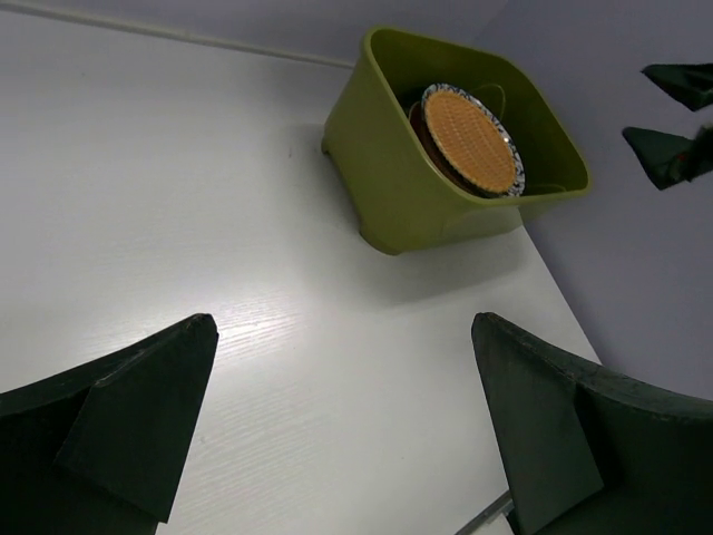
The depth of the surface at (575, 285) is 80 centimetres.
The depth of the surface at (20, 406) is 7 centimetres.
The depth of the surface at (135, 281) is 42 centimetres.
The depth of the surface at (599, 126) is 73 centimetres.
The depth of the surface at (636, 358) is 74 centimetres.
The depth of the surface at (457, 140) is 60 centimetres.
